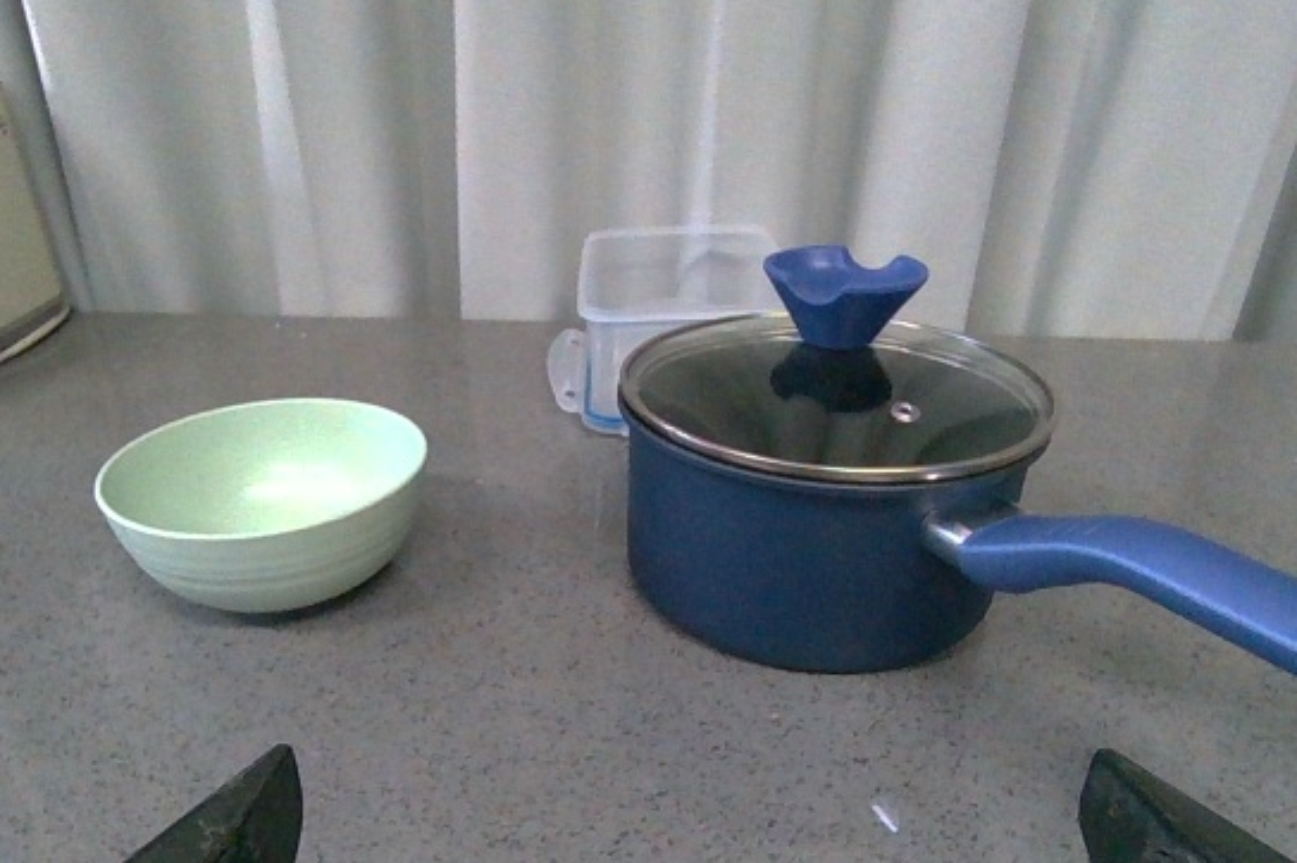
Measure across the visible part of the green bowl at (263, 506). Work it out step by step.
Real size ≈ 12.2 cm
Edges: (98, 505), (416, 505)
Apparent size = 416 - 98 = 318 px
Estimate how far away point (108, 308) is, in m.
0.768
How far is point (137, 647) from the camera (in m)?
0.376
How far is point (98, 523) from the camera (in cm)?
46.2
